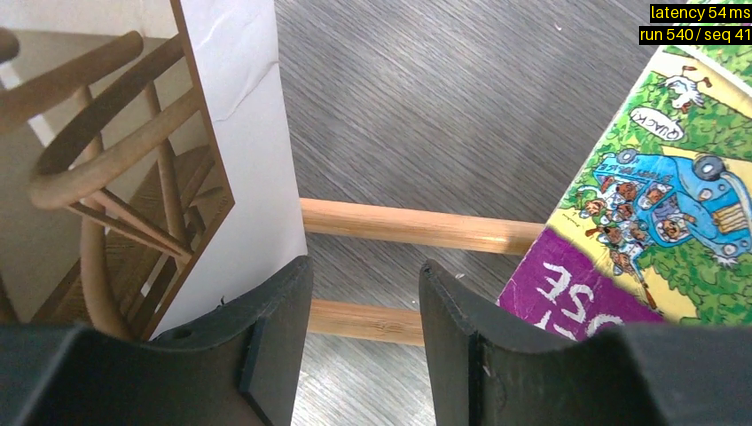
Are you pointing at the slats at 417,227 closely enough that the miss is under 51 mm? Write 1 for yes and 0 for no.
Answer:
1
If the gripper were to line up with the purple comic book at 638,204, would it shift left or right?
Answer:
Right.
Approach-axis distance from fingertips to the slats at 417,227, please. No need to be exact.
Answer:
24 mm.
